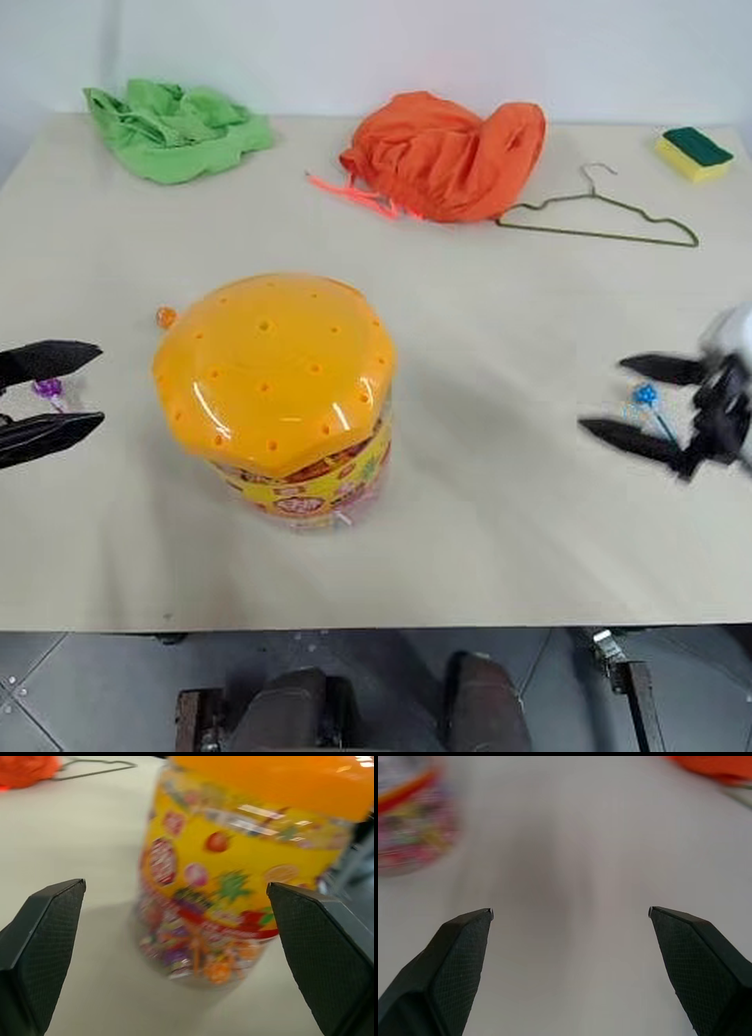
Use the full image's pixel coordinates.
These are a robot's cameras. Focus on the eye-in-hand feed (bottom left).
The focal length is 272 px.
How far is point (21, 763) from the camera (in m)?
0.466
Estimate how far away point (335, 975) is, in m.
0.065
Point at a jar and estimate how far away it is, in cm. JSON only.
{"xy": [242, 864], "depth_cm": 14.0}
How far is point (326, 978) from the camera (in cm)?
6.7
